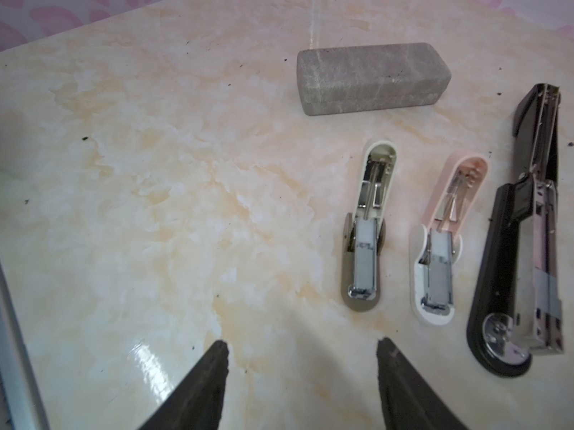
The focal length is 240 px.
The point at (457, 13) farther than the point at (145, 104) by? Roughly is fine.
The point at (457, 13) sits 10 centimetres further back.
Given 11 centimetres, is the point at (357, 113) nearer the camera than that?
no
From the camera, how far is the point at (113, 318)? Roughly is fine.
Approximately 17 centimetres.
If I'm looking through this camera, how far away is the point at (568, 382)? Roughly is fine.
About 14 centimetres from the camera.
